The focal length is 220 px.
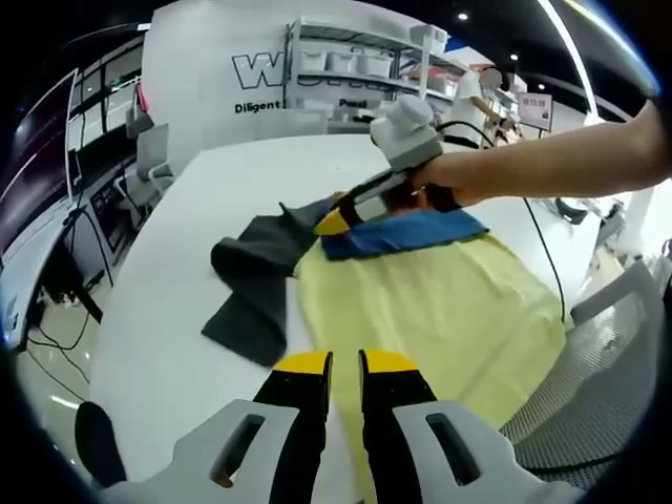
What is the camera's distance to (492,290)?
0.781ft

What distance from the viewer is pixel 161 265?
251 millimetres

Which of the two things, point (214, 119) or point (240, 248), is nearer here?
point (240, 248)

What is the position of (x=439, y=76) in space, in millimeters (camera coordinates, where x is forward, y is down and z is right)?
(2110, -2403, 1344)

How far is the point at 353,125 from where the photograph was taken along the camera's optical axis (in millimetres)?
2097

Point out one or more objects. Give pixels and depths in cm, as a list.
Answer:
- dark grey garment [257,277]: 23.7 cm
- yellow template [441,315]: 21.1 cm
- blue cloth [403,234]: 32.1 cm

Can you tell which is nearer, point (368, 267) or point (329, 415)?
point (329, 415)

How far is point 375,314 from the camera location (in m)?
0.212

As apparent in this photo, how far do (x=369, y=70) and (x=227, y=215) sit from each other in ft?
7.369

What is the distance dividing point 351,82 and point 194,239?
2.917 m

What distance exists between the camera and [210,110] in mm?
1791

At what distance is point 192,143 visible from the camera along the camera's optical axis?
6.182ft

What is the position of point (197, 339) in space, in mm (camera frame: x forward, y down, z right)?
(175, 87, -142)

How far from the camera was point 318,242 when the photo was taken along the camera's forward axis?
0.975 feet

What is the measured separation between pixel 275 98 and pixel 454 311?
9.014 feet

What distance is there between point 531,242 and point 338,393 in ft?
1.588

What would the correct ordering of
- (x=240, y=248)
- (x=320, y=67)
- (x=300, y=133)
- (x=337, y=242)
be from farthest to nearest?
1. (x=320, y=67)
2. (x=300, y=133)
3. (x=337, y=242)
4. (x=240, y=248)

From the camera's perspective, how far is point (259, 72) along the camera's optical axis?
1777 mm
